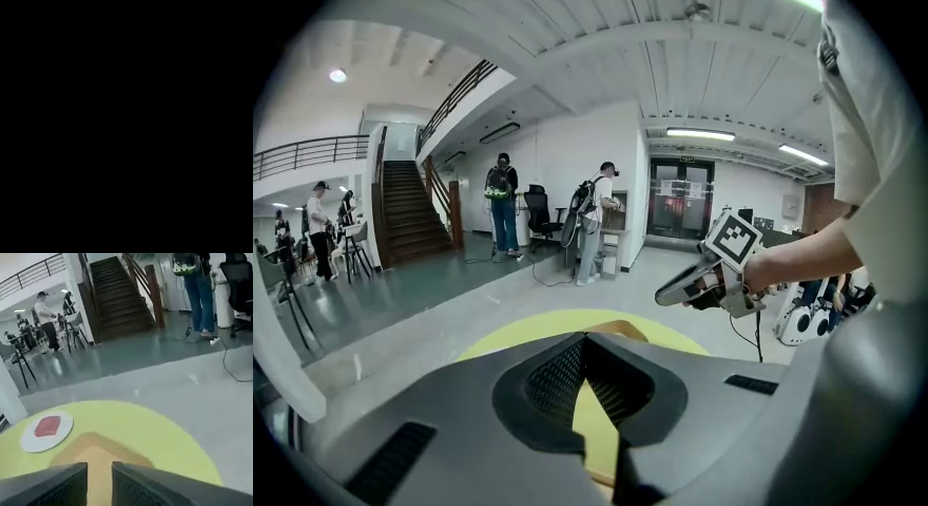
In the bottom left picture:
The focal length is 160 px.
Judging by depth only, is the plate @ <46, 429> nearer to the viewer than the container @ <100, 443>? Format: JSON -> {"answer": false}
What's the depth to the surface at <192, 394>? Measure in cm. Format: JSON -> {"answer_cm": 156.5}
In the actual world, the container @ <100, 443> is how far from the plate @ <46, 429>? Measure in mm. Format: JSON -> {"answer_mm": 159}
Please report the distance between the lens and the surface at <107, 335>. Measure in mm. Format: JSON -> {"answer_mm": 3342}
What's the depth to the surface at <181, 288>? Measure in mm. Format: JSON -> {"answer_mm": 4113}
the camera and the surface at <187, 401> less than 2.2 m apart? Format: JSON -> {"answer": true}
